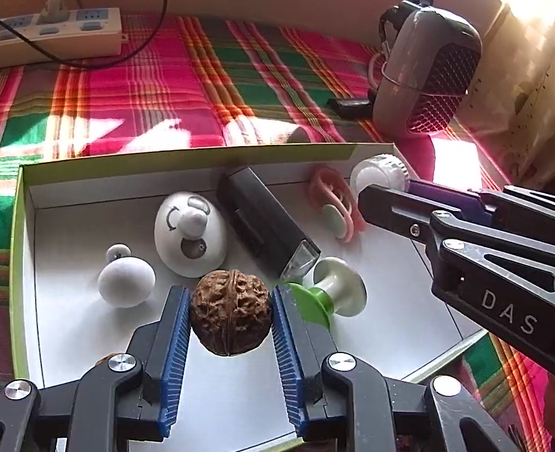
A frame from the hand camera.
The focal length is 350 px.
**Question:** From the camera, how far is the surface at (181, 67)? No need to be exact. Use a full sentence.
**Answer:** By my estimate, the surface at (181, 67) is 0.29 metres from the camera.

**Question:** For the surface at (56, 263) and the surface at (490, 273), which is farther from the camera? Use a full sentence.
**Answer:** Between the surface at (56, 263) and the surface at (490, 273), the greater distance from the camera belongs to the surface at (56, 263).

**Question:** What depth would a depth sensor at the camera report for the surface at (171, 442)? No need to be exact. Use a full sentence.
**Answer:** Looking through the camera, the surface at (171, 442) is about 0.12 metres away.

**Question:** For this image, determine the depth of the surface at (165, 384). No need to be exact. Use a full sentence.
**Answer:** The camera's distance to the surface at (165, 384) comes out to 0.07 metres.

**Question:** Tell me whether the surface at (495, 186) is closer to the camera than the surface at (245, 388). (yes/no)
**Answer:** No

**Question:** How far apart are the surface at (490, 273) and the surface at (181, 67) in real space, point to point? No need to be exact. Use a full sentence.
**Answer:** Between the surface at (490, 273) and the surface at (181, 67), the distance is 0.30 metres.

